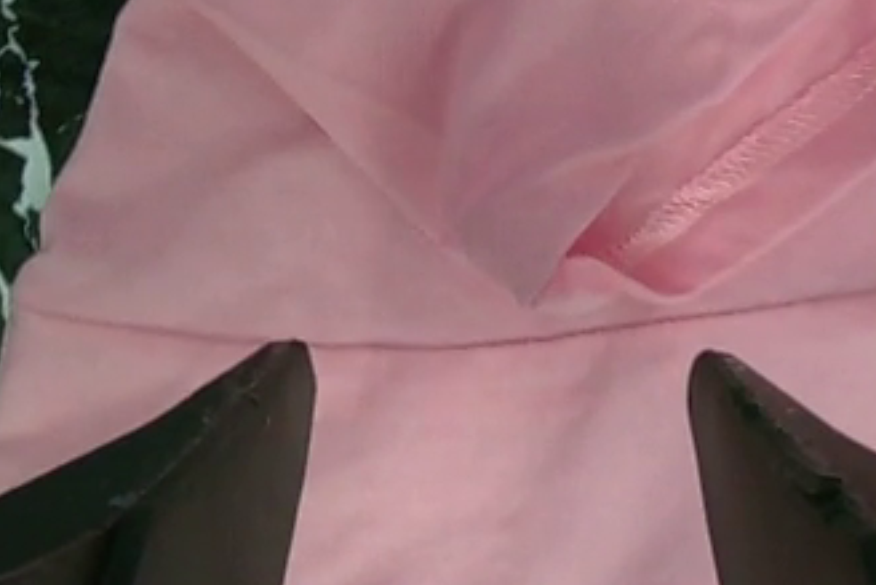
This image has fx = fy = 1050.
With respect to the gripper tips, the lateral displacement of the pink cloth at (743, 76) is 5 cm right.
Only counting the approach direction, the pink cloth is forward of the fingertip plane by 7 cm.
